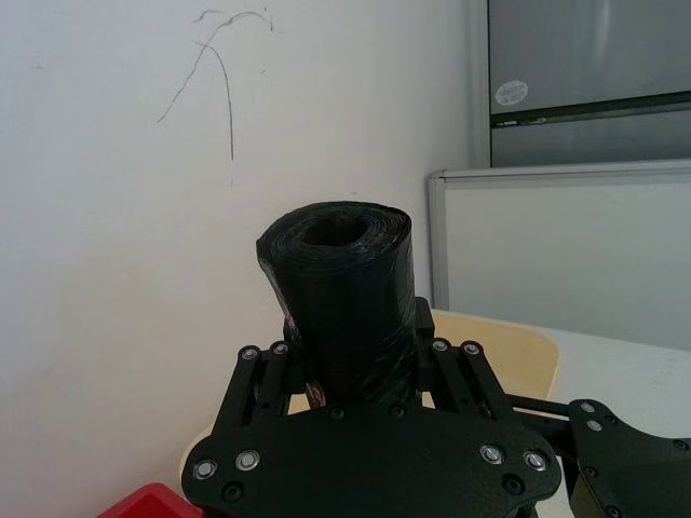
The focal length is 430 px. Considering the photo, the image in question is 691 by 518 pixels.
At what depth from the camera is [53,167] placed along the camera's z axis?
0.281m

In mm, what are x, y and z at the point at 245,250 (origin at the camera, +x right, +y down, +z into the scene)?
(-102, -10, 438)

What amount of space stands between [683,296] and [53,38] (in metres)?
0.871

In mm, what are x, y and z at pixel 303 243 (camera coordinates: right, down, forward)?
(-13, -5, 135)

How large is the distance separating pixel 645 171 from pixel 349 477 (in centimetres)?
74.9

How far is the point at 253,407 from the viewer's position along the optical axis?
143mm

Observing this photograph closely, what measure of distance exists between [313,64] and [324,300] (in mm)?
419

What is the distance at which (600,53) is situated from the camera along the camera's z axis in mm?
998

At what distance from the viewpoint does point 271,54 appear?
0.419 m

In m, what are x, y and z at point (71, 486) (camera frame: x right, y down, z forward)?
(-0.212, 0.175, 0.326)

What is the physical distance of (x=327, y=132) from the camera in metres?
0.519

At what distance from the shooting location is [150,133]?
1.082ft

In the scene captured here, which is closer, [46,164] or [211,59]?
[46,164]

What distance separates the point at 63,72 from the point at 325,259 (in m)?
0.263

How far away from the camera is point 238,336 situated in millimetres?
457

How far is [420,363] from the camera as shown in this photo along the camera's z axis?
15.2 cm

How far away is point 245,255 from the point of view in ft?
1.440

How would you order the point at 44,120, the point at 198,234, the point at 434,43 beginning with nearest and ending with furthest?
the point at 44,120
the point at 198,234
the point at 434,43

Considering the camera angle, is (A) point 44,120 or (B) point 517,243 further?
(B) point 517,243

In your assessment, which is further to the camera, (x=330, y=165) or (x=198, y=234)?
(x=330, y=165)

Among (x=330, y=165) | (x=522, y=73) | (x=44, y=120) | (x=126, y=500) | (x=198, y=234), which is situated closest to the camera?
(x=44, y=120)

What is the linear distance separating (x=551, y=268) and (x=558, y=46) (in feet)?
2.033

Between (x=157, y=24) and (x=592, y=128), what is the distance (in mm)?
1068
